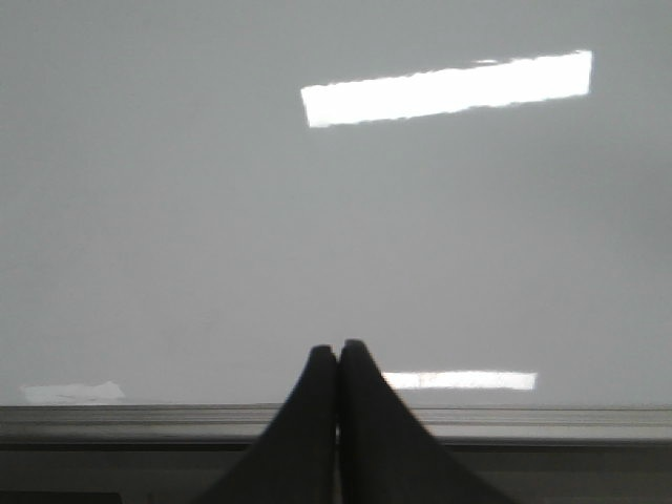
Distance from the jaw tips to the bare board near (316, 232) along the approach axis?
209mm
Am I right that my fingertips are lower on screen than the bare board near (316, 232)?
Yes
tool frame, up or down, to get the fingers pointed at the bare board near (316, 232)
Down
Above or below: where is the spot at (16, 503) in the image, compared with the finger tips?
Below
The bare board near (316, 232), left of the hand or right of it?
Left
